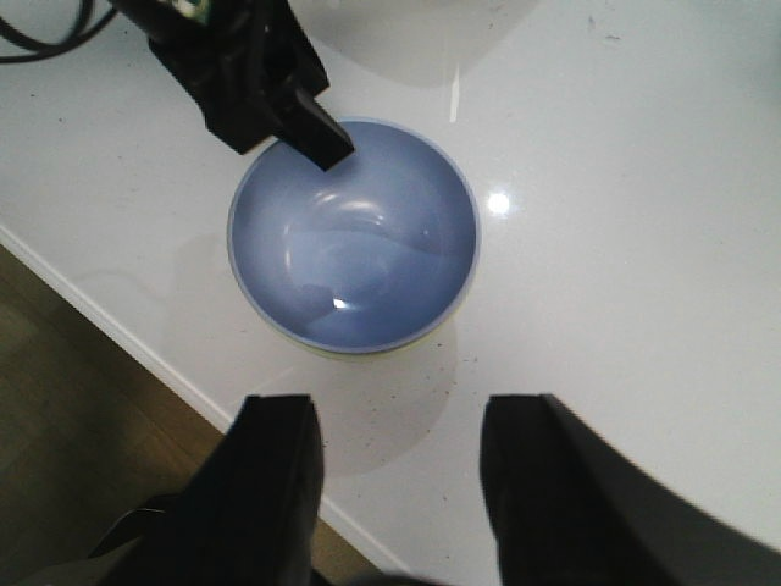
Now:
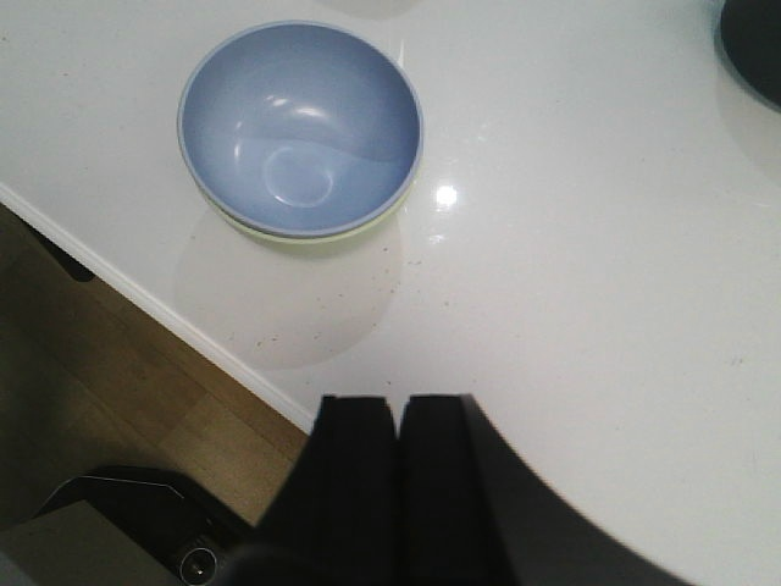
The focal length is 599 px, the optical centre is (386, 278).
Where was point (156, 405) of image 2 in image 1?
[211, 434]
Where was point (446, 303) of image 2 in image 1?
hidden
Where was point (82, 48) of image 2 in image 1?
[134, 131]
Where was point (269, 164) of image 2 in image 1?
[319, 258]
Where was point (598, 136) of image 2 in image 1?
[669, 213]
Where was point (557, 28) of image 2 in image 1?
[621, 92]
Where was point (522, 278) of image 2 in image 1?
[588, 379]
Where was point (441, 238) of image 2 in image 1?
[498, 332]
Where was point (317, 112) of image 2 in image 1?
[368, 204]
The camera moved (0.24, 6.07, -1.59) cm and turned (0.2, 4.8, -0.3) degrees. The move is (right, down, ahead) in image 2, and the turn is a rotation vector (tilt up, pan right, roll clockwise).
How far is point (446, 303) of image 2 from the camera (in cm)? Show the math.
Same point in image 1: hidden, so can't triangulate
Estimated depth ~ 37.0 cm
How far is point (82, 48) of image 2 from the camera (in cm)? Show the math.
Same point in image 1: (134, 131)
Lens distortion: small
Corrected for the turn = (134, 131) rotated by (-0.2, -4.8, 0.3) degrees = (74, 126)
Disparity in y = 126 - 48 = 78 px
Pixels from centre = 126 - 278 = -152 px
Depth = (focal length * move down - pixels from centre * move ahead) / disparity = (599 * 6.07 - (-152) * (-1.59)) / 78 = (3635.93 - 241.68) / 78 = 3394.25 / 78 = 43.5 cm
